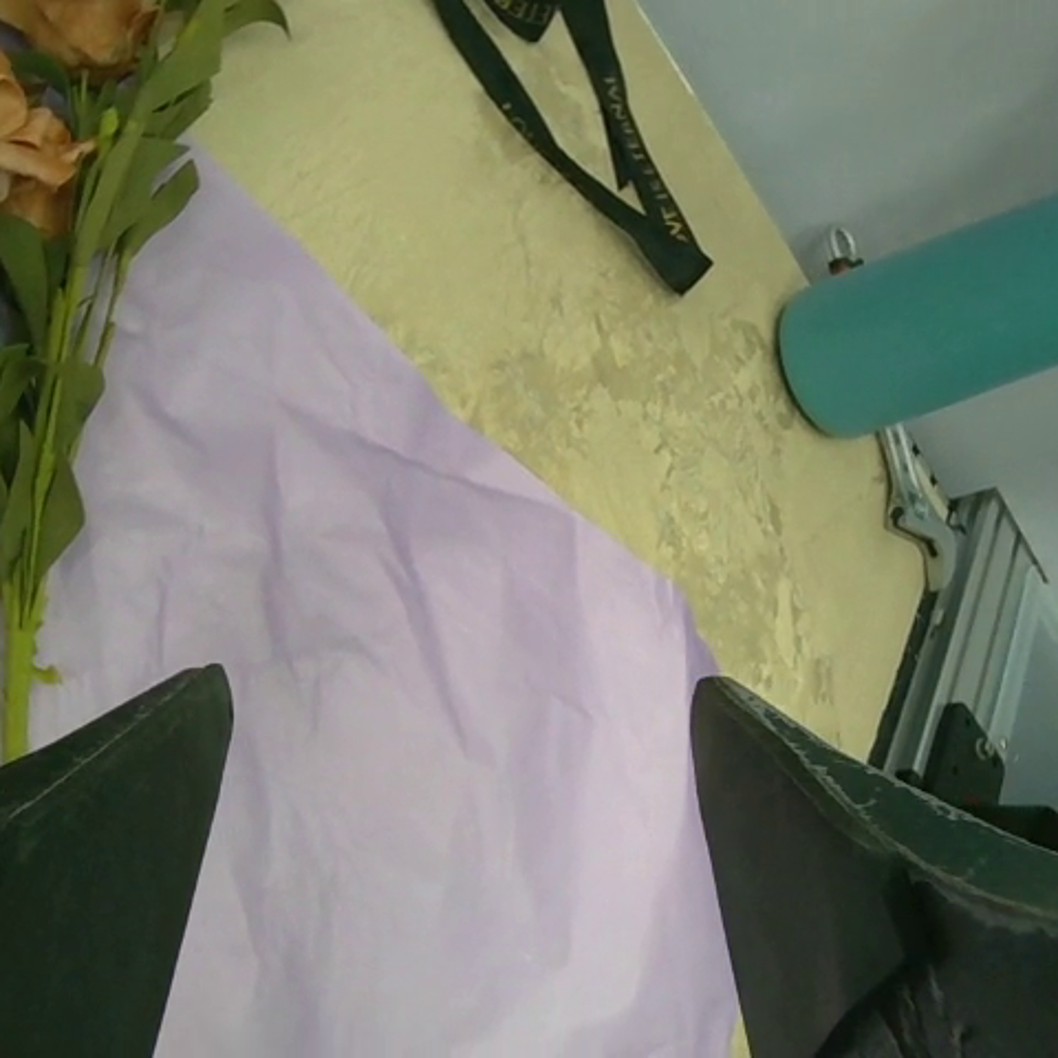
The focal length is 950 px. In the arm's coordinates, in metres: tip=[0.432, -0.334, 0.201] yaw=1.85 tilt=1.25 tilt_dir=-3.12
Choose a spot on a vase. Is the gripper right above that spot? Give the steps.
Vase: pixel (1041, 285)
Going straight down, the gripper lands at: (110, 765)
Offset right in the picture ≈ 0.372 m
Offset up in the picture ≈ 0.242 m
Picture right, in the arm's axes = (cos(yaw), sin(yaw)) = (cos(1.85), sin(1.85)) = (-0.276, 0.961)
Picture up, in the arm's axes = (-sin(yaw), cos(yaw)) = (-0.961, -0.276)
Move = offset right · picture right + offset up · picture up = 0.372 · (-0.276, 0.961) + 0.242 · (-0.961, -0.276) = (-0.335, 0.291) m
Goal = tip + move = (0.432, -0.334) + (-0.335, 0.291) = (0.097, -0.043) m
Distance to move = √((-0.335)² + 0.291²) = 0.444 m
Lined up (within 0.02 m)? 0.444 ≥ 0.02, so no
